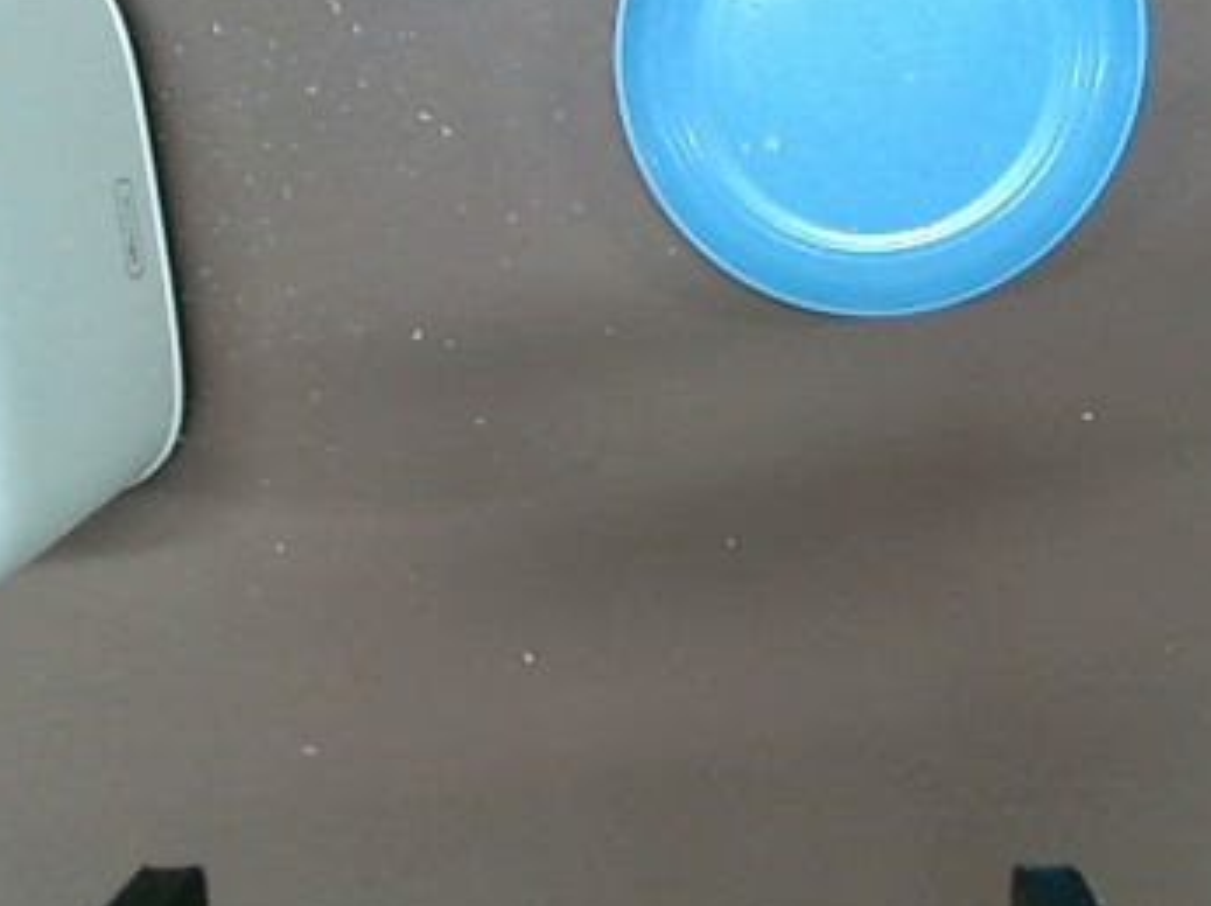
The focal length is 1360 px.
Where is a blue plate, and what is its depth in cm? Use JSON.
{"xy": [880, 61], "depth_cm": 52.5}
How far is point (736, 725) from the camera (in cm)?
61.7
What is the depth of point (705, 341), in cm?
56.7
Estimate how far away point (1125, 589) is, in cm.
59.4
